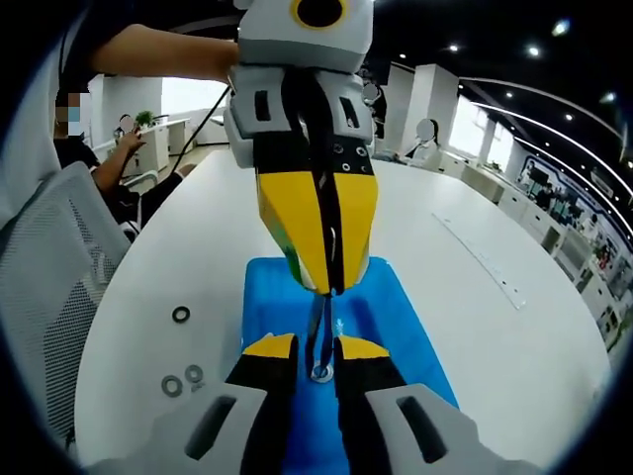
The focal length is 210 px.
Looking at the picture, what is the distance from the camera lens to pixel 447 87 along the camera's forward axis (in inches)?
105.08

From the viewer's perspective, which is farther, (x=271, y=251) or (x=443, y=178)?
(x=443, y=178)

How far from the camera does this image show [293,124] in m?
0.085

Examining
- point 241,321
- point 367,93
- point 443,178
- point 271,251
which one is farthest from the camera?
point 367,93

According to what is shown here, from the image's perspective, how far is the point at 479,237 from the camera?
386 mm

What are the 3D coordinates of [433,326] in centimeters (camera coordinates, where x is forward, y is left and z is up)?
(18.9, -12.5, -9.1)

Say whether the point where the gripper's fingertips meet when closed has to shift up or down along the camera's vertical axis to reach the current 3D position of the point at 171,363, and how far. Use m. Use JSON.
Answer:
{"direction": "down", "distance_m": 0.038}

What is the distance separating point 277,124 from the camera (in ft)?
0.264

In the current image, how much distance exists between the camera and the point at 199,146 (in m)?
3.614

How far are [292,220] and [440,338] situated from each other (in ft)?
0.665

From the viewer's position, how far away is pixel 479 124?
341.7cm

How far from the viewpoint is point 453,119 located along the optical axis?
10.249ft

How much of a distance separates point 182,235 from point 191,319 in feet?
0.472

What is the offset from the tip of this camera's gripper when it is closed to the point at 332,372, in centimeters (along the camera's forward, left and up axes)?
(1.4, -0.7, -3.9)

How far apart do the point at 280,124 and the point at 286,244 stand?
0.053 metres

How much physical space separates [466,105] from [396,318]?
5604mm

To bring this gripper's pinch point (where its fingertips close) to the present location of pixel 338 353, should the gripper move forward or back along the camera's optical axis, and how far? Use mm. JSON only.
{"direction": "back", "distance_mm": 40}

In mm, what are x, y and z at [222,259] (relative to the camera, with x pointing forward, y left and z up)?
(227, 113, -20)

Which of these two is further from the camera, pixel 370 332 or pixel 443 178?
pixel 443 178

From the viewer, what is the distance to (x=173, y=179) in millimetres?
667

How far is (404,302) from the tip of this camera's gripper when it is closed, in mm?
68

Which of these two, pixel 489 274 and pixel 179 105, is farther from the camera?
pixel 179 105

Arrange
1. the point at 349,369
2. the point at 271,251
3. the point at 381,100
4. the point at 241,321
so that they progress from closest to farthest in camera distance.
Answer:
the point at 349,369, the point at 241,321, the point at 271,251, the point at 381,100

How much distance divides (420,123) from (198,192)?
2.328 m

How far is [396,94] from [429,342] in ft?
16.078

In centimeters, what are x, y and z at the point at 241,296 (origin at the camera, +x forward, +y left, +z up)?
(19.2, 7.5, -5.3)

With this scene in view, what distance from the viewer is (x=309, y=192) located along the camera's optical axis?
0.077 metres
